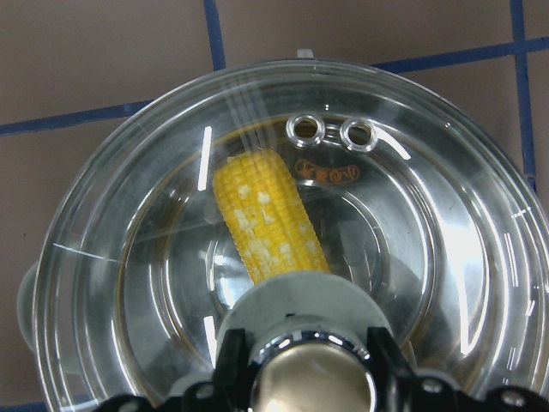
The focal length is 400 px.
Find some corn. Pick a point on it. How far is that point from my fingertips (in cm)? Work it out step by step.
Where the fingertips would meet: pixel (305, 349), depth ~ 16.0 cm
Corn: pixel (263, 214), depth ~ 23.2 cm
Ahead = object depth - fingertip depth = 23.2 - 16.0 = 7.2 cm
Right of the fingertips ~ -1.9 cm
Down from the fingertips ~ -5.3 cm
Total distance = sqrt(ahead**2 + right**2 + down**2) = sqrt(7.2**2 + (-1.9)**2 + (-5.3)**2) = 9.1 cm
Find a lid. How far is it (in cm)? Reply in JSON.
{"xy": [424, 216], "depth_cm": 24.9}
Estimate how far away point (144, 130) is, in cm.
18.6
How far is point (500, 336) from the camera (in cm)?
20.3
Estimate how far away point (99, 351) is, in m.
0.199
